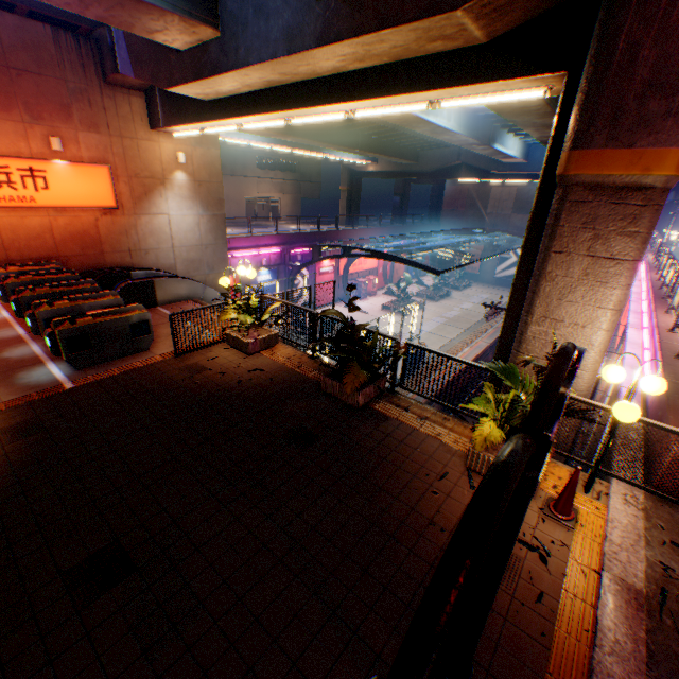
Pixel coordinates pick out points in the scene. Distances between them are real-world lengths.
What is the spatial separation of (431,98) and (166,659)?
10.2 metres

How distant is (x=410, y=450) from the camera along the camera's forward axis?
605 centimetres

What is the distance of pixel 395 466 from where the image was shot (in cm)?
568

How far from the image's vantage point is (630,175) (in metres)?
4.91

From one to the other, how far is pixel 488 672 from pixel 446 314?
104 feet

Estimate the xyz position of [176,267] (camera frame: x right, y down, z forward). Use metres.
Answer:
(-8.13, -3.58, 16.95)

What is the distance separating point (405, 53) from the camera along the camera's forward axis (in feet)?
22.6

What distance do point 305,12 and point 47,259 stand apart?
1271cm

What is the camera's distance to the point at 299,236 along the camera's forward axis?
28.4m

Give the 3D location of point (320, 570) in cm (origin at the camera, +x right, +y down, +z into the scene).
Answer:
(-22, 276, 405)

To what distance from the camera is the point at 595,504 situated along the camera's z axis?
5.14 metres

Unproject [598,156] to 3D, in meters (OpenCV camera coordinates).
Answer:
(3.87, -2.73, 5.06)

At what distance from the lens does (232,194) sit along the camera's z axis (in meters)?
44.9

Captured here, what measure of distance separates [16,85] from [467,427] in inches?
677

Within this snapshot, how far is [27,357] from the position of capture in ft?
27.9

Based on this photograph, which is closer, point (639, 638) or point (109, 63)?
point (639, 638)

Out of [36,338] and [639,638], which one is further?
[36,338]

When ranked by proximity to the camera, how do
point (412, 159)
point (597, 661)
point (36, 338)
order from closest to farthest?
point (597, 661) → point (36, 338) → point (412, 159)

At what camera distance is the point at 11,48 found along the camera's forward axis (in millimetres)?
10867

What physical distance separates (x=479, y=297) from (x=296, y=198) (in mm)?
31839

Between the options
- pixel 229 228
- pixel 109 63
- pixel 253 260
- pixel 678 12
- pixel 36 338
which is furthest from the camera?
pixel 229 228

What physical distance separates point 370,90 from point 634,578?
990 centimetres
